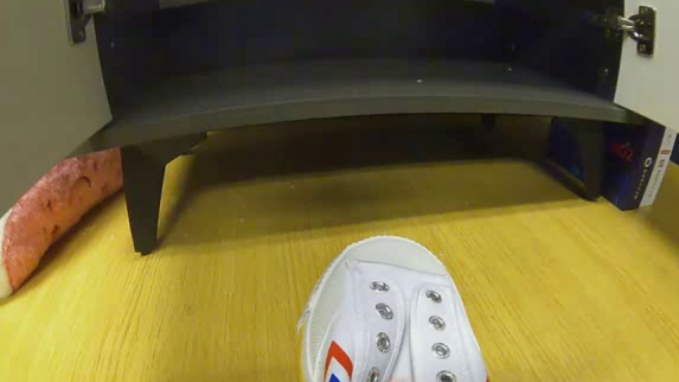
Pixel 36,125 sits 142 millimeters from the camera.
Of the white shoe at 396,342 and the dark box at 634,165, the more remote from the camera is the dark box.
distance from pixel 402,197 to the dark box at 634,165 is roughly 275 millimeters
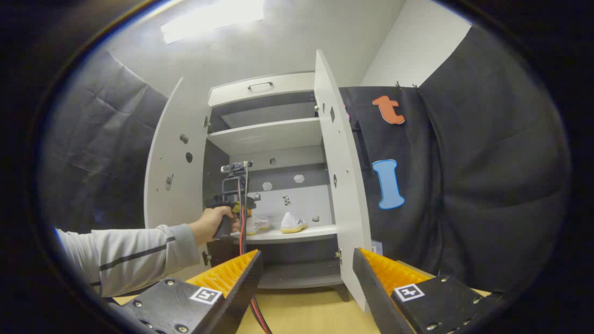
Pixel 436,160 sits 881 millimeters from the camera.
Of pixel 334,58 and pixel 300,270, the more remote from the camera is pixel 334,58.
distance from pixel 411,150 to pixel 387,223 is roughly 541 millimeters
